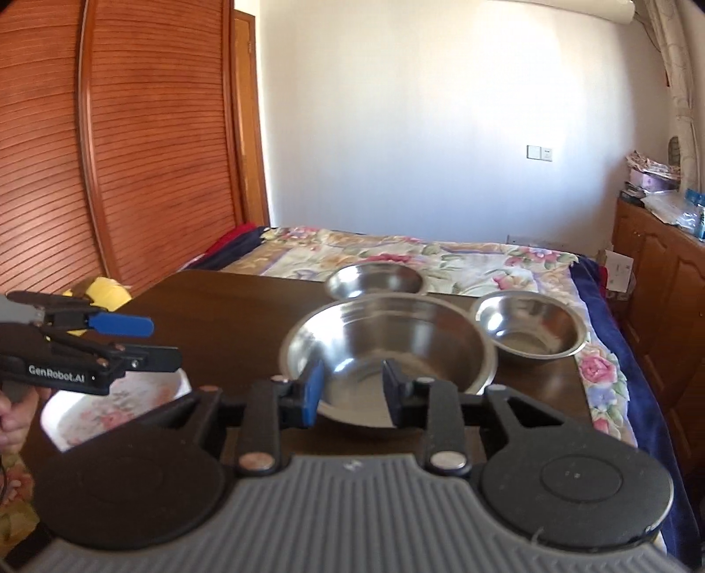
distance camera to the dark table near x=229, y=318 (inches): 16.7
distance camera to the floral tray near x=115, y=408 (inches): 9.5
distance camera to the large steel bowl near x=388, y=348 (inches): 12.8
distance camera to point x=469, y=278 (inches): 43.6
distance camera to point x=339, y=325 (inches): 12.5
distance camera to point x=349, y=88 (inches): 73.7
